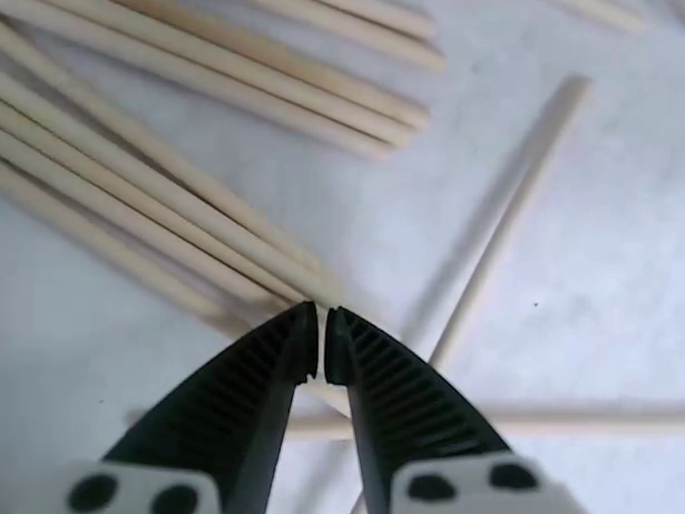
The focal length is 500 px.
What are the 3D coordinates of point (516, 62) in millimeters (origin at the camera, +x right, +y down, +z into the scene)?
(46, -52, 134)

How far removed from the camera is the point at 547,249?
0.463 ft

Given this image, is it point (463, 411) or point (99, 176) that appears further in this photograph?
point (99, 176)

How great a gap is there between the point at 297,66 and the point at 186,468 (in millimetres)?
96

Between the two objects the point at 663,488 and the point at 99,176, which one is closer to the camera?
the point at 99,176

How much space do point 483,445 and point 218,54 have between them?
0.349 ft

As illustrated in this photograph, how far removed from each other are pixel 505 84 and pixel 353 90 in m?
0.04

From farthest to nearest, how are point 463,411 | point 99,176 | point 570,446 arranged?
point 570,446, point 99,176, point 463,411

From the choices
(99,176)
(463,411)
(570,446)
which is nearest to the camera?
(463,411)

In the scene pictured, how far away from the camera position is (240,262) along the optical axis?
132 mm

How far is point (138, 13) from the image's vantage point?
0.12m

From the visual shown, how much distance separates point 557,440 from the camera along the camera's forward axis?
0.15 meters

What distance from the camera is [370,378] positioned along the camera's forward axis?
102mm

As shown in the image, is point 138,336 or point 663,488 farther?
point 663,488

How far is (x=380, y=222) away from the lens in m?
0.14

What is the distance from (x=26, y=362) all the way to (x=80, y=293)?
0.074 feet

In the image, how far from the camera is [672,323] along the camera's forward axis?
5.81 inches

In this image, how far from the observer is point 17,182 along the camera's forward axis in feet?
0.41

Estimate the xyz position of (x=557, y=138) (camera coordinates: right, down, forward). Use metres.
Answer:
(0.059, -0.032, 0.138)

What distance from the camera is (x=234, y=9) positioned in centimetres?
12.5

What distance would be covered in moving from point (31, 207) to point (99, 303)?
0.093 feet

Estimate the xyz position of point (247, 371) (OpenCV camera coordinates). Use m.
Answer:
(-0.019, 0.023, 0.103)
